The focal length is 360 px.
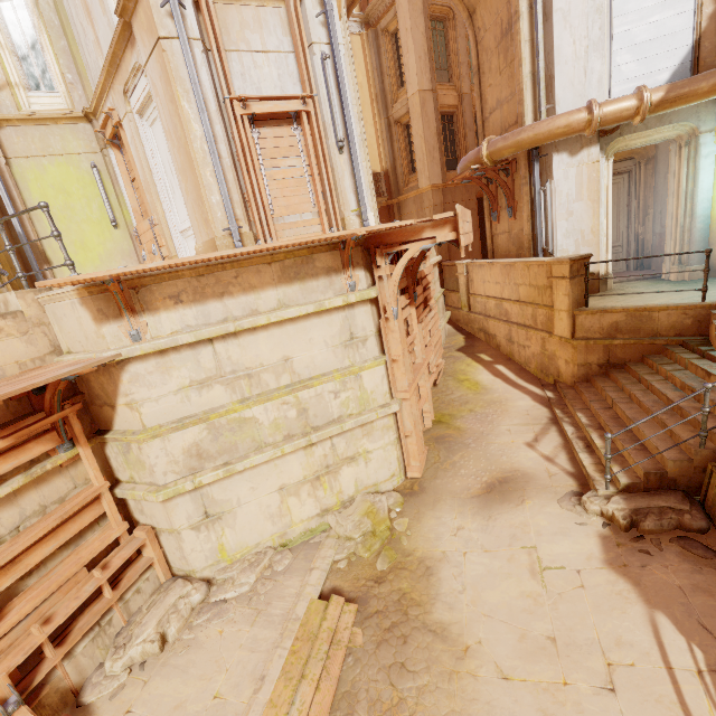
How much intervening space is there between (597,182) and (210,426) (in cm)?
1008

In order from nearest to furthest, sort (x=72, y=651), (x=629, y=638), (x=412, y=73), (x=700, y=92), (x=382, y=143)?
1. (x=629, y=638)
2. (x=72, y=651)
3. (x=700, y=92)
4. (x=412, y=73)
5. (x=382, y=143)

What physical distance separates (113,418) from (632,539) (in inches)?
306

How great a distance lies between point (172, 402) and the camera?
5.38 meters

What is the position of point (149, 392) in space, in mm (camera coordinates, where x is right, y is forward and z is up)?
(-3044, 5223, -498)

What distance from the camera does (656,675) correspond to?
382 cm

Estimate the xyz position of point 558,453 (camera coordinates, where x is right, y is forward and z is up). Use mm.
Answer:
(3907, 6965, -1861)

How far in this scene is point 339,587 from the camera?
569 centimetres

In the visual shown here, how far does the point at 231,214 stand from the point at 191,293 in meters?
2.26

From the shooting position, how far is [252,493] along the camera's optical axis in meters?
6.07

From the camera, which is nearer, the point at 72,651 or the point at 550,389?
the point at 72,651

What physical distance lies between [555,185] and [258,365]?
330 inches

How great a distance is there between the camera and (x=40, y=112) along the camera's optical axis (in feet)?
31.6

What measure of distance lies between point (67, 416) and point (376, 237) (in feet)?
17.7

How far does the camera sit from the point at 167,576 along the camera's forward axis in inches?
235

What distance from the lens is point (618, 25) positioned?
7.82 meters

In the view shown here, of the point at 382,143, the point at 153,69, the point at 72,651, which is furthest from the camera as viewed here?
the point at 382,143

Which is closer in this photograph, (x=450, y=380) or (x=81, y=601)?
(x=81, y=601)

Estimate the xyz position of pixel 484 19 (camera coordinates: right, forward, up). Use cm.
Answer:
(347, 979, 925)

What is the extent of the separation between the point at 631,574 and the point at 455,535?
238 centimetres

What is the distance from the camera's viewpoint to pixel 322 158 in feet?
24.4

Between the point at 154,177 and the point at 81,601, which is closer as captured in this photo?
the point at 81,601

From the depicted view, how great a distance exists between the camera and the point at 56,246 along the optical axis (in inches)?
396
